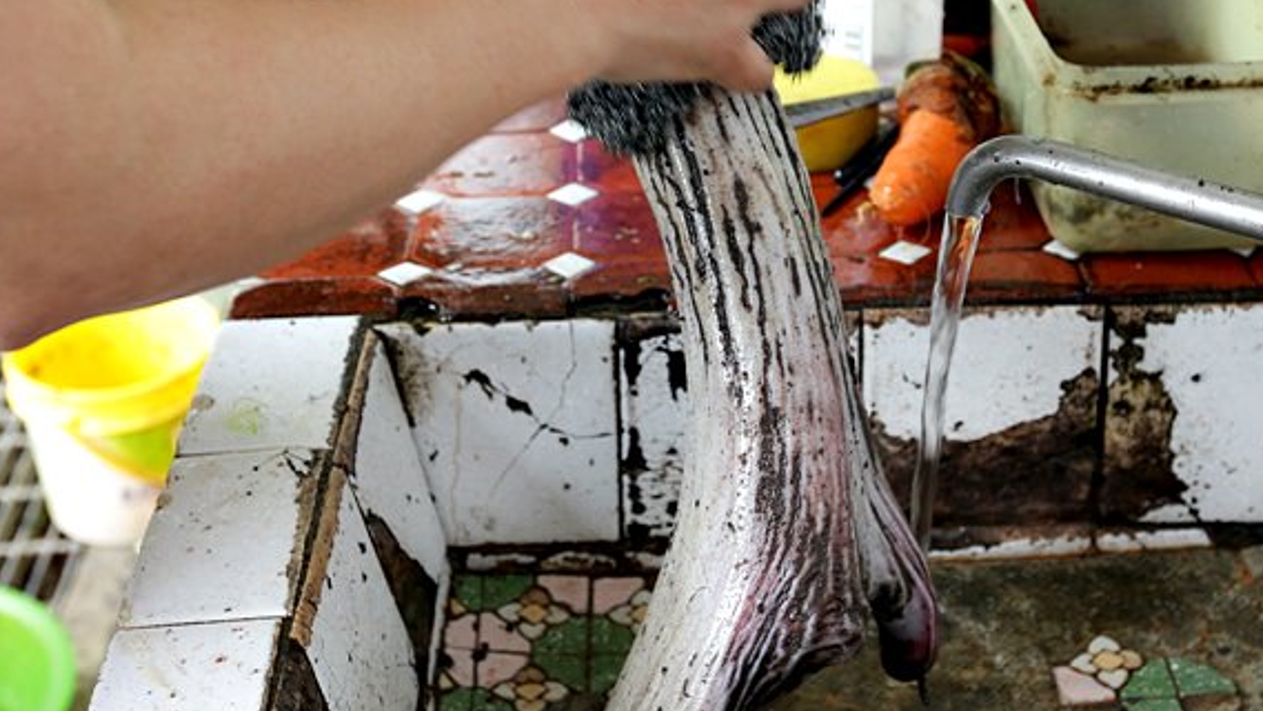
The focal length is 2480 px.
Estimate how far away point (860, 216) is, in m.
1.156
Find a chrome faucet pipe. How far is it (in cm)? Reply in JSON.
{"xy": [1206, 194], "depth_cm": 92.9}
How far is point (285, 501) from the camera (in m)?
0.981
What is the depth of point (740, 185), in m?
0.896
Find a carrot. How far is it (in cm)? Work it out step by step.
Pixel: (933, 138)
Edge pixels: (893, 225), (968, 61)
Apparent size = sqrt((968 - 893)^2 + (225 - 61)^2) = 180 px
True size: about 8.4 cm
Distance from the camera = focal length * true size / apparent size = 2480 * 8.4 / 180 = 115.7 cm
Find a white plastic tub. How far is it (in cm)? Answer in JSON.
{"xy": [1153, 74], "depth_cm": 107.7}
